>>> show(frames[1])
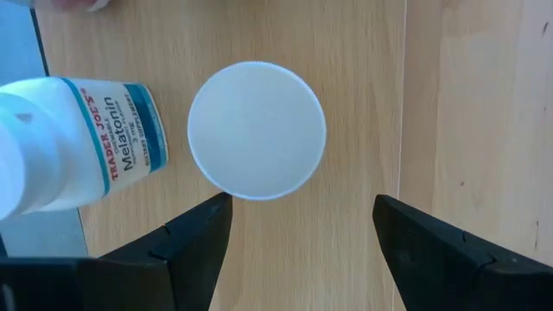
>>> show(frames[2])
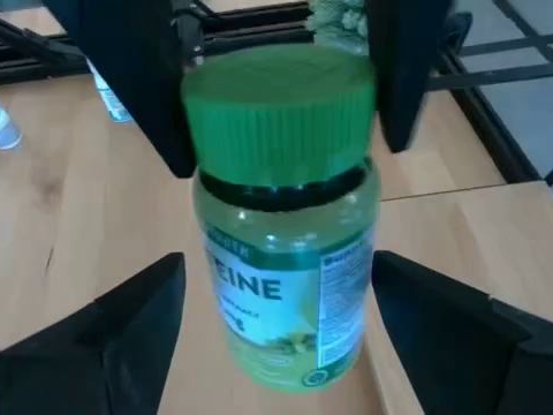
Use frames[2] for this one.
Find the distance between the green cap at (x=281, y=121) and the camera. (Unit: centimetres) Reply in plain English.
Roughly 6.7 cm from the viewpoint.
